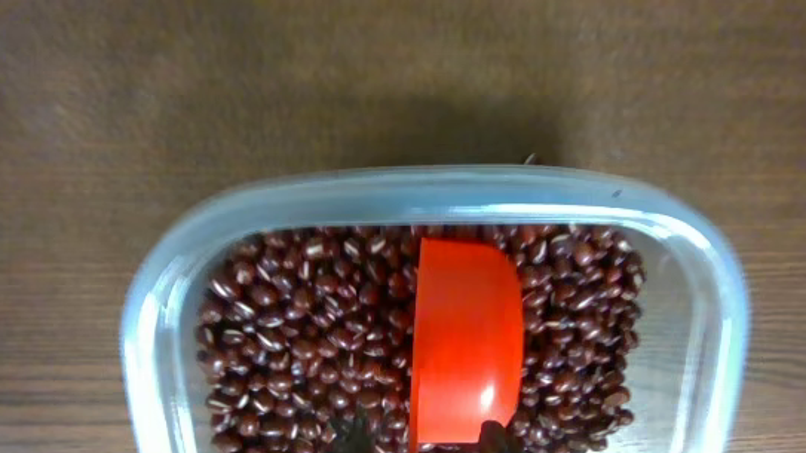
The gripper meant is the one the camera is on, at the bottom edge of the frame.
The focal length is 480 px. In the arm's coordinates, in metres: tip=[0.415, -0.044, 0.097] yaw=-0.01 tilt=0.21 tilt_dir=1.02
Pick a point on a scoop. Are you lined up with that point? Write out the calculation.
Scoop: pixel (468, 314)
Where the gripper would land: (419, 389)
Gap right in the picture ≈ 0.013 m
Gap up in the picture ≈ 0.017 m
Picture right, in the arm's axes = (cos(yaw), sin(yaw)) = (cos(-0.01), sin(-0.01)) = (1.000, -0.010)
Picture up, in the arm's axes = (-sin(yaw), cos(yaw)) = (0.010, 1.000)
Move = gap right × picture right + gap up × picture up = 0.013 × (1.000, -0.010) + 0.017 × (0.010, 1.000) = (0.013, 0.017) m
Target = tip + move = (0.415, -0.044) + (0.013, 0.017) = (0.428, -0.027) m
Length of the move = √(0.013² + 0.017²) = 0.021 m
Lined up (within 0.02 m)? 0.021 ≥ 0.02, so no
